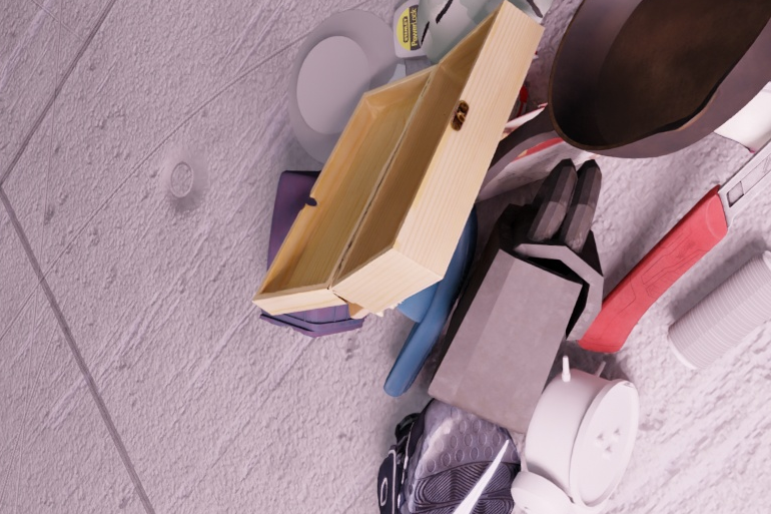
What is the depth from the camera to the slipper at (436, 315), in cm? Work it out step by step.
Opposite edges: (471, 211), (386, 394)
Actual span across the line of sight ≈ 18.9 cm
Span in pixels = √((471 - 386)² + (394 - 211)²) = 202 px
Focal length ≈ 920 px
Depth = focal length × actual span / span in pixels = 920 × 18.9 / 202 = 86.1 cm
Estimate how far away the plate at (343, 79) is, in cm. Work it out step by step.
Opposite edges: (389, 24), (292, 129)
Actual span across the line of sight ≈ 15.6 cm
Span in pixels = √((389 - 292)² + (129 - 24)²) = 143 px
Depth = focal length × actual span / span in pixels = 920 × 15.6 / 143 = 100.4 cm
